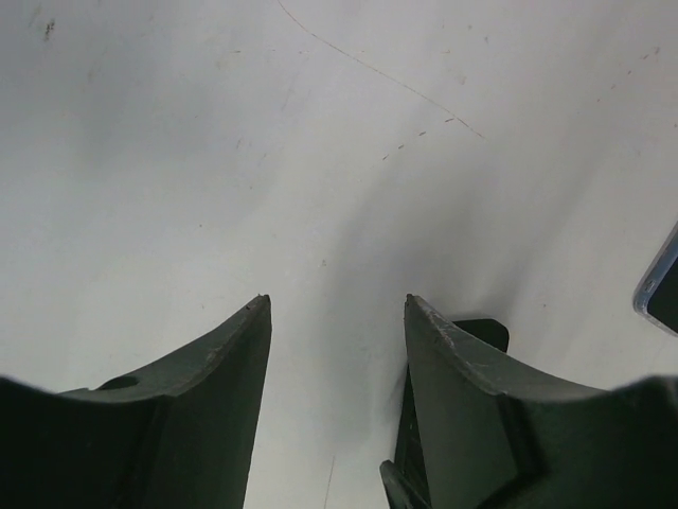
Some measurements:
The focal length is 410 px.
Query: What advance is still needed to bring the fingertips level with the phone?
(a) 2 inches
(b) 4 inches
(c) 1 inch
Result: b
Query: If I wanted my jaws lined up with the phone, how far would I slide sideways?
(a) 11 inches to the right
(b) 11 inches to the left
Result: a
